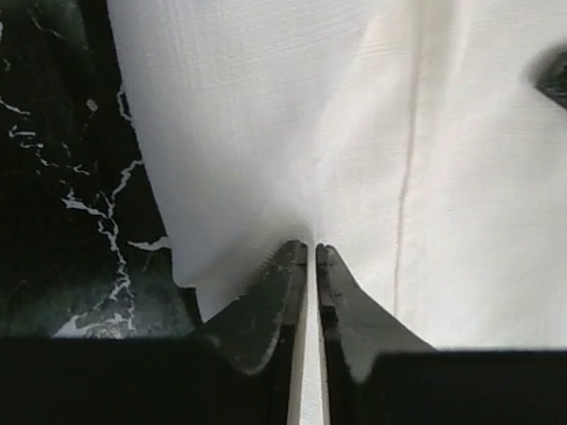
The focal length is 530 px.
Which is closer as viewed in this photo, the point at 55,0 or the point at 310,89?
the point at 55,0

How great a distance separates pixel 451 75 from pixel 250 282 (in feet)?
0.255

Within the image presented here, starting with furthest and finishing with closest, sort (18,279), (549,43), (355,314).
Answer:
(549,43) → (18,279) → (355,314)

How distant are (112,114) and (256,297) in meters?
0.048

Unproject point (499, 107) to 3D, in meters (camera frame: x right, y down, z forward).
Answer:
(0.064, -0.031, 0.154)

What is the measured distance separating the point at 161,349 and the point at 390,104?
114 mm

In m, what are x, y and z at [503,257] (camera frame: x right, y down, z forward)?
(0.081, 0.017, 0.191)

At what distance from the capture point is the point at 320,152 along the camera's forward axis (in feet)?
0.432

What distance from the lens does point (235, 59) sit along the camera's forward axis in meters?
0.108

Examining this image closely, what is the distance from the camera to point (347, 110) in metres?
0.131

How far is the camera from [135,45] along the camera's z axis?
10.1 cm

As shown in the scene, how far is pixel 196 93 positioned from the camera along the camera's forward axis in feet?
0.353

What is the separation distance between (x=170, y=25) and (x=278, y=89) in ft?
0.089

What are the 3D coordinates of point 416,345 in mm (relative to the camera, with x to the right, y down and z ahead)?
(20, 20, 81)

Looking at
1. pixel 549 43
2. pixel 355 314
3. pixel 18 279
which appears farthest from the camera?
pixel 549 43

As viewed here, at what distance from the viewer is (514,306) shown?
0.210 m

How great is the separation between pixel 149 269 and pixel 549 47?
0.419 ft

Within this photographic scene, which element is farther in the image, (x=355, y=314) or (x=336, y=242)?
(x=336, y=242)

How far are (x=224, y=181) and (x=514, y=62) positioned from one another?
0.300 ft

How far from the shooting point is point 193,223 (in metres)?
0.127

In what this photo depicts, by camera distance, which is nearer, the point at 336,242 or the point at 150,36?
the point at 150,36

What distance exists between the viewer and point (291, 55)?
4.48 inches

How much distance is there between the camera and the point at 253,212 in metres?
0.129
